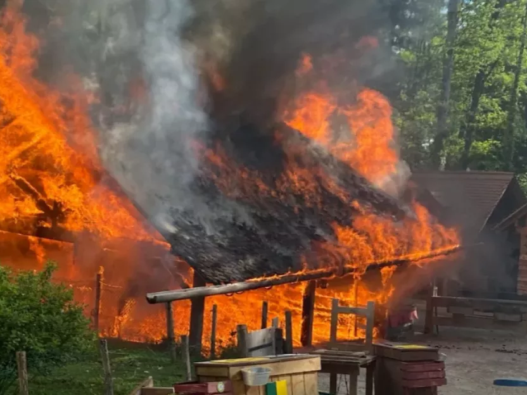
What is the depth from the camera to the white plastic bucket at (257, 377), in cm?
683.6
